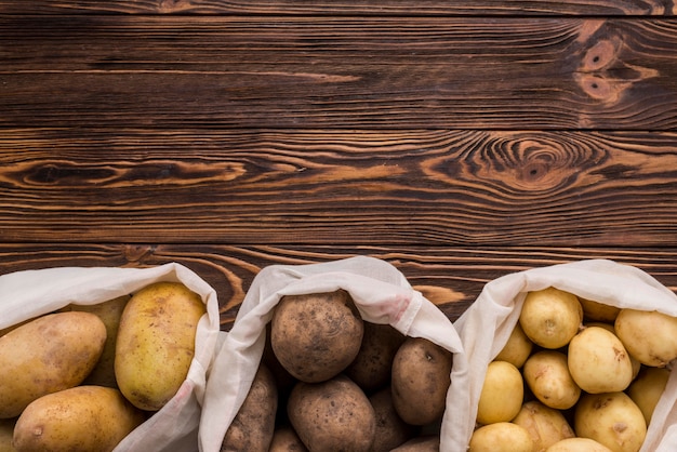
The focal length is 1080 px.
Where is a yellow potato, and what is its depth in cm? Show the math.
Location: (157, 343)
Edges: (138, 407), (173, 282)
Apparent span = √((173 − 138)² + (407 − 282)²) = 130 px
Physical span ≈ 10.2 cm
Distance = focal length × physical span ÷ apparent span = 1080 × 10.2 ÷ 130 = 84.7 cm
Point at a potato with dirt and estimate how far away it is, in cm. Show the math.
Location: (316, 334)
Edges: (277, 357), (357, 310)
Apparent span = √((357 − 277)² + (357 − 310)²) = 93 px
Physical span ≈ 7.3 cm
Distance = focal length × physical span ÷ apparent span = 1080 × 7.3 ÷ 93 = 84.8 cm
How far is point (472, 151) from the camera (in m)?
1.049
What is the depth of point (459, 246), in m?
1.040
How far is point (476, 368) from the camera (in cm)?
87.8
